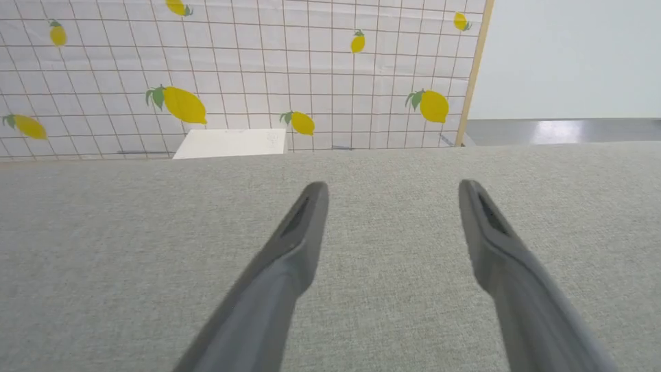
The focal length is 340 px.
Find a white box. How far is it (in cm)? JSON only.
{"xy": [232, 143], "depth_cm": 74.4}
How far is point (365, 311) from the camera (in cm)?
17.9
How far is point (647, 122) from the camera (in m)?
1.369
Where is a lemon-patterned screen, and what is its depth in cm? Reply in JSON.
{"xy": [217, 35], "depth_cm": 67.6}
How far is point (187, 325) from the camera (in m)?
0.164
